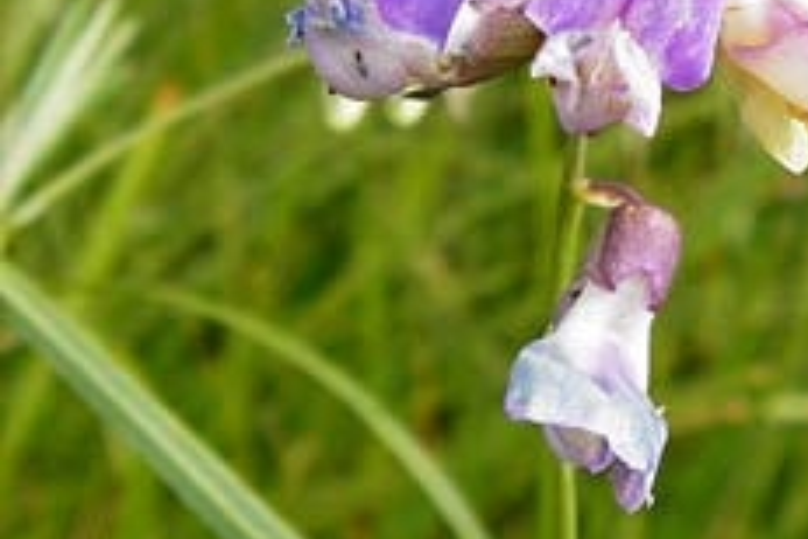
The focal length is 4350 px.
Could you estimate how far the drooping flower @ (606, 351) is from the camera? 31.2 centimetres
